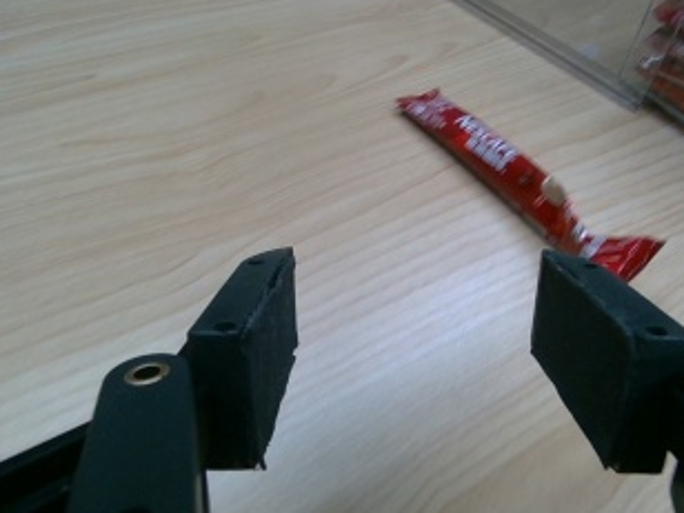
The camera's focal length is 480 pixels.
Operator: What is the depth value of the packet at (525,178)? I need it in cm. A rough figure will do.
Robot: about 19 centimeters
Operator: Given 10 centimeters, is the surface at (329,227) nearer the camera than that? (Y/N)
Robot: N
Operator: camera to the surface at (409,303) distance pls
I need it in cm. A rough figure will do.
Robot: about 17 centimeters
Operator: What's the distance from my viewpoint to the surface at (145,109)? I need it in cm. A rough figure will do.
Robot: about 25 centimeters
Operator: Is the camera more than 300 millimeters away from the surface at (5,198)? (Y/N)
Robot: N
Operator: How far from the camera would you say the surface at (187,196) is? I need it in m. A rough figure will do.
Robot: about 0.21 meters
